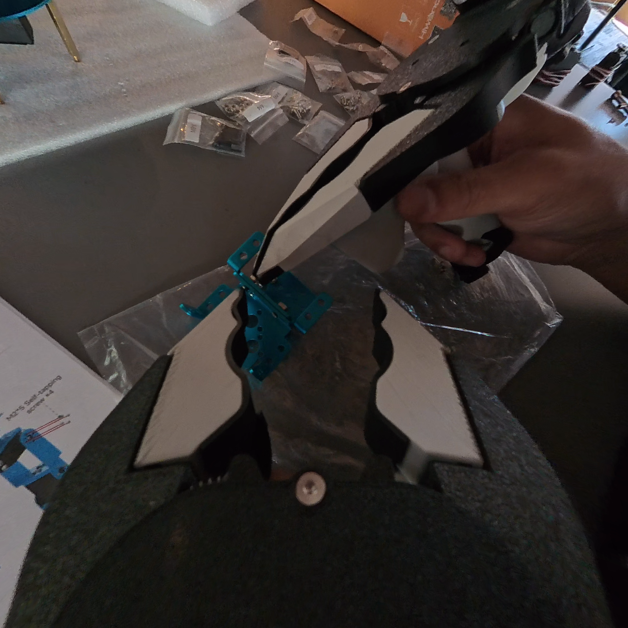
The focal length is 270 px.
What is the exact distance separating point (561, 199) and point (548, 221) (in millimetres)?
12

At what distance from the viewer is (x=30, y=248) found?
0.519ft

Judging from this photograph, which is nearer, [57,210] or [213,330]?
[213,330]

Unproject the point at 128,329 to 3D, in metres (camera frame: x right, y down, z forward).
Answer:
(-0.106, 0.009, 0.153)

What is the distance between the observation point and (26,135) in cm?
18.1

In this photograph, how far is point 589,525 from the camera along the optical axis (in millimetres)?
163

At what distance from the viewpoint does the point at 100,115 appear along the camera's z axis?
20.1 centimetres

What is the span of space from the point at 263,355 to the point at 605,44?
16.749 feet

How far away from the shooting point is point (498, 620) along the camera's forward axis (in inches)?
1.47

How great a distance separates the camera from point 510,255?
0.241 meters

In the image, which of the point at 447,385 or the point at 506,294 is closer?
the point at 447,385

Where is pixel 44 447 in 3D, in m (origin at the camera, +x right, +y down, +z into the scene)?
(-0.126, 0.062, 0.125)

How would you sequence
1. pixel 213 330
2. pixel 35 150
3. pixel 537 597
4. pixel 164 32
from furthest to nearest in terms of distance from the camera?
pixel 164 32
pixel 35 150
pixel 213 330
pixel 537 597

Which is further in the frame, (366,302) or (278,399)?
(366,302)

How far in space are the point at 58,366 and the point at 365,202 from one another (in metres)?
0.172

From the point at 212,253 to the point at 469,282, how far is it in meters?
0.193

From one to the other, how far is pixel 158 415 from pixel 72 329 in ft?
0.399

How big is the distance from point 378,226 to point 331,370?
0.089 metres

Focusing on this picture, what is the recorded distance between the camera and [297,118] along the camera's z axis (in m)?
0.251

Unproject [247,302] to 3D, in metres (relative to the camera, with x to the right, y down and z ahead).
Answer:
(-0.036, -0.006, 0.147)

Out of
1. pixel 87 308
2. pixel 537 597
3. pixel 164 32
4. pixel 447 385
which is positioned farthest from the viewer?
pixel 164 32

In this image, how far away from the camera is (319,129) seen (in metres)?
0.251

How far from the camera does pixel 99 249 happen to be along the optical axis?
0.548 feet
